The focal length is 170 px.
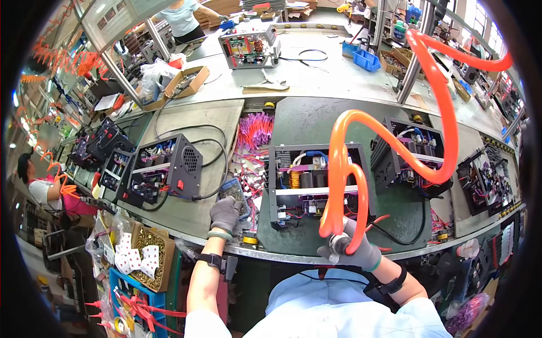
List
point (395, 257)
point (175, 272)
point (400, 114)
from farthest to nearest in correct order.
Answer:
point (400, 114)
point (175, 272)
point (395, 257)

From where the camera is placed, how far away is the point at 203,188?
57.4 cm

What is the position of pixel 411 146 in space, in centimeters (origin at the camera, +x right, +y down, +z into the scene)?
(39.9, -5.2, 35.7)

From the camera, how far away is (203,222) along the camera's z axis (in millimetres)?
520

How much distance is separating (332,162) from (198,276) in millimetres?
394

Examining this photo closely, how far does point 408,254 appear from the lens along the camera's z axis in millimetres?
341

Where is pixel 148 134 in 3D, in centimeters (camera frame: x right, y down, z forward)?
(-66.6, -17.0, 78.0)

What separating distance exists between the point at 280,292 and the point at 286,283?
36 millimetres

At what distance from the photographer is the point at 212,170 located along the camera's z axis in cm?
59.7

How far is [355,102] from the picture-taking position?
2.048 ft

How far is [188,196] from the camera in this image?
49.4 cm

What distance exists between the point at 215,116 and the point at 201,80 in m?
0.33

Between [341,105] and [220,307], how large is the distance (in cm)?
118.6

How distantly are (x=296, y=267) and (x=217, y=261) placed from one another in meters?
0.32

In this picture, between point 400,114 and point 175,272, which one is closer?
point 175,272

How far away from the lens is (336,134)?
0.10 metres

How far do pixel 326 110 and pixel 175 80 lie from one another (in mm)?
961

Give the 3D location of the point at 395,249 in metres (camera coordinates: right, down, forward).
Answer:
(0.373, 0.249, 0.360)

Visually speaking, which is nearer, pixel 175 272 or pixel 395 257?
pixel 395 257

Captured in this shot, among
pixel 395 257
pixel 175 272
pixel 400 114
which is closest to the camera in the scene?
pixel 395 257

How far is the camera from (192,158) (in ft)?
1.79

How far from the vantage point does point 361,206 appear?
11.9 centimetres
